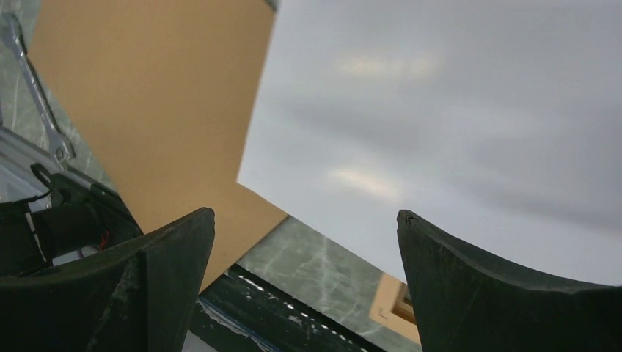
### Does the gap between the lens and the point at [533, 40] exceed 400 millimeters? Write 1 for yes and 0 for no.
0

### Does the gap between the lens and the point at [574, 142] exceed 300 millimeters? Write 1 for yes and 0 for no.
0

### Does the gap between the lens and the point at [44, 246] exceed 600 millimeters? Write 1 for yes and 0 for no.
0

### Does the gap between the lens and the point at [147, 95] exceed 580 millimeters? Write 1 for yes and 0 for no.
0

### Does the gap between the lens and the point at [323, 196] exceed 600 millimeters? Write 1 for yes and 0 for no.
0

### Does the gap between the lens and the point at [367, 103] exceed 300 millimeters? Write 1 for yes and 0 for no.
0

